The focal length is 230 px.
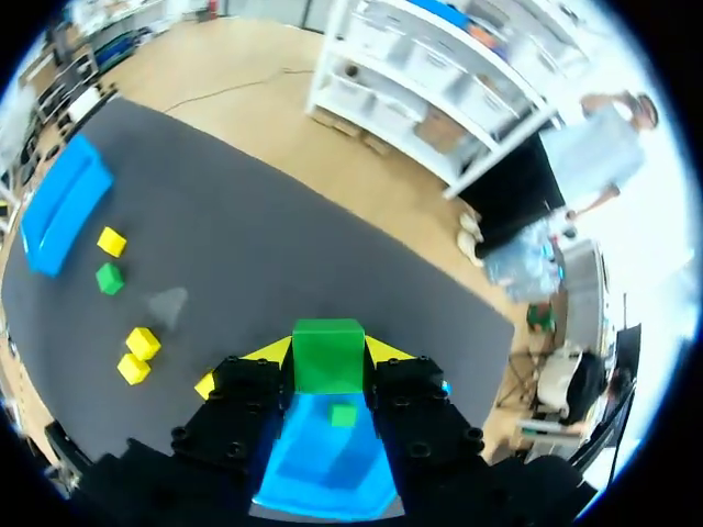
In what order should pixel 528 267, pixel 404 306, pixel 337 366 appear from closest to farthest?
1. pixel 337 366
2. pixel 404 306
3. pixel 528 267

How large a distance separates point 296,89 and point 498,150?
1465 millimetres

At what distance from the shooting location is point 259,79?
139.0cm

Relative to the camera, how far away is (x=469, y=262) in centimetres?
135.0

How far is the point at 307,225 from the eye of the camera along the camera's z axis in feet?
1.033

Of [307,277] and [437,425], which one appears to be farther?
[307,277]

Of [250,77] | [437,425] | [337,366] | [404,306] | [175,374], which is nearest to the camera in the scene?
[437,425]

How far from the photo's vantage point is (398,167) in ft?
4.605

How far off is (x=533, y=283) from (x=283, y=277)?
1.440 m

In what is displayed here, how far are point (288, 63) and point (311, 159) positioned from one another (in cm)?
125.2

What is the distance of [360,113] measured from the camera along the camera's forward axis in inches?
48.11

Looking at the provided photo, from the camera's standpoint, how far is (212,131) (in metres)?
1.180

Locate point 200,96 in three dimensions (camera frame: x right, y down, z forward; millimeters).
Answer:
(-1058, -1239, 1236)

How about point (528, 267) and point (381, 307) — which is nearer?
point (381, 307)

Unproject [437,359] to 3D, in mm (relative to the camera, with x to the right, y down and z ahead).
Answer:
(152, 157, 304)

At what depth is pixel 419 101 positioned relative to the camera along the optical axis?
1080 mm

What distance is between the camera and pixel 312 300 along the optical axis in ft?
0.945

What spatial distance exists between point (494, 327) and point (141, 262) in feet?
1.945

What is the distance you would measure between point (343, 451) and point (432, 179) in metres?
1.589

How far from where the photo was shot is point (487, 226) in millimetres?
1343

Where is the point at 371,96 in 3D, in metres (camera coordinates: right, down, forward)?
(0.203, -0.954, 1.133)

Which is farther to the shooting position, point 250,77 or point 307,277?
point 250,77

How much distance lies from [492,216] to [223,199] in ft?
5.333
